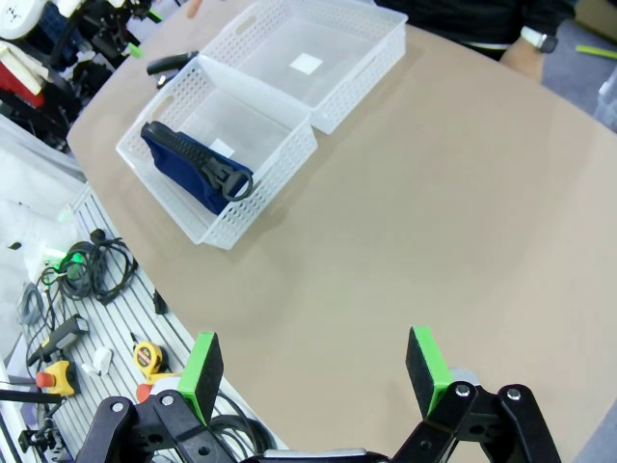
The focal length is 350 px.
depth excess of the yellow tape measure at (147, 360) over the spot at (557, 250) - 0.239m
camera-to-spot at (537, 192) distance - 0.364m
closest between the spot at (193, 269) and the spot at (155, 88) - the spot at (193, 269)
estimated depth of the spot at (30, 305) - 0.812m
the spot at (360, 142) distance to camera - 0.462m
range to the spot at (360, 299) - 0.398m
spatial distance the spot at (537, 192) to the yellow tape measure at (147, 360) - 0.677m
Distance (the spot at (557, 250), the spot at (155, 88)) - 0.785m
